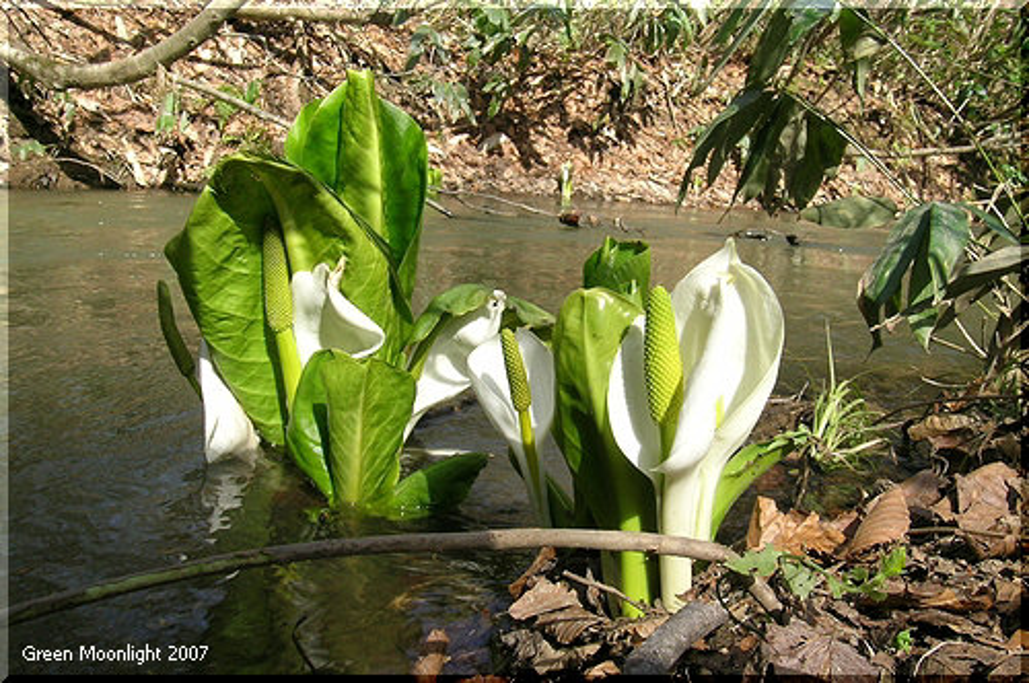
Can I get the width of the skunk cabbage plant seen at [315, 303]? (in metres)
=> 0.246 metres or so.
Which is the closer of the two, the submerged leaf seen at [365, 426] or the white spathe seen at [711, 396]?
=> The nearer one is the white spathe.
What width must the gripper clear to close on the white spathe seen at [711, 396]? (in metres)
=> Close to 0.088 metres.
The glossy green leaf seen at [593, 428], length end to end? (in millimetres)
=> around 195 millimetres
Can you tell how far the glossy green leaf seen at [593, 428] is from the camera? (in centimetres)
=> About 74.6 centimetres from the camera.
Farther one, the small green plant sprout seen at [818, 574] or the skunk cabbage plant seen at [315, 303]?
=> It's the skunk cabbage plant.
